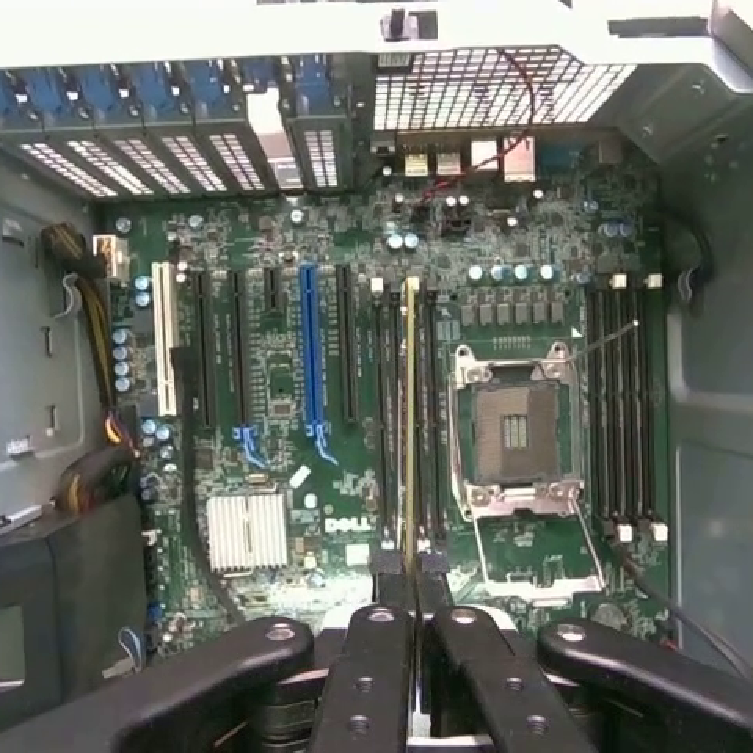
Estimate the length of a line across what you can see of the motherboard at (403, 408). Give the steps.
Physical span ≈ 30.6 cm
Endpoints: (138, 426), (664, 392)
Span in pixels = √((664 - 138)² + (426 - 392)²) = 527 px
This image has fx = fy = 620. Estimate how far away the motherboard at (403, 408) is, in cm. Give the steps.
Distance = focal length · physical span / span in pixels = 620 · 30.6 / 527 = 36.0 cm
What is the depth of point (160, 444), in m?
0.36
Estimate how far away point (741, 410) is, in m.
0.30
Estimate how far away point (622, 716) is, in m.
0.09
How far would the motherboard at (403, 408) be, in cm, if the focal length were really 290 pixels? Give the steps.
Distance = focal length · physical span / span in pixels = 290 · 30.6 / 527 = 16.8 cm
